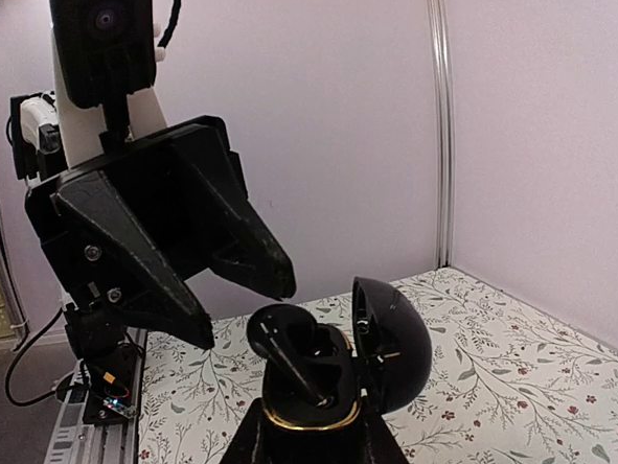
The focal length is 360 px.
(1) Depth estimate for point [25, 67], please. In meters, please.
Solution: 0.475 m
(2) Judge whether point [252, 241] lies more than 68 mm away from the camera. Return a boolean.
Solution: True
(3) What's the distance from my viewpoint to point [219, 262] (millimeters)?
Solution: 150 mm
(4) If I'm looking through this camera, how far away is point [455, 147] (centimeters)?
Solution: 79.5 cm
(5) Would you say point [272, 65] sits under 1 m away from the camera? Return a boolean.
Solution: True
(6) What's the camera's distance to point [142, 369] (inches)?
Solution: 20.2 in
